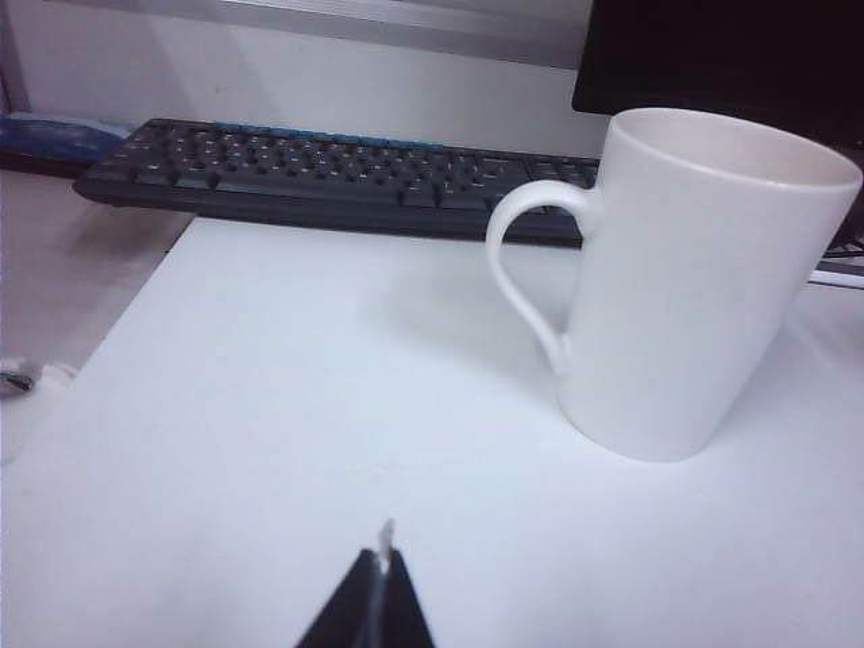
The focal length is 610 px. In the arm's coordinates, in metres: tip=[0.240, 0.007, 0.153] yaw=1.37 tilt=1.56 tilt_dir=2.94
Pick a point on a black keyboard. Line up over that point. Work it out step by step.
Black keyboard: at (324, 176)
Going straight down, the gripper lands: below the image
Error right in the image ≈ -0.071 m
Error up in the image ≈ 0.347 m
Image right, in the arm's axes = (cos(yaw), sin(yaw)) = (cos(1.37), sin(1.37)) = (0.199, 0.980)
Image up, in the arm's axes = (-sin(yaw), cos(yaw)) = (-0.980, 0.199)
Move = error right × image right + error up × image up = -0.071 × (0.199, 0.980) + 0.347 × (-0.980, 0.199) = (-0.354, -0.001) m
Target = tip + move = (0.240, 0.007) + (-0.354, -0.001) = (-0.114, 0.006) m
Distance to move = √((-0.354)² + (-0.001)²) = 0.354 m
Already lined up (within 0.02 m)? 0.354 ≥ 0.02, so no
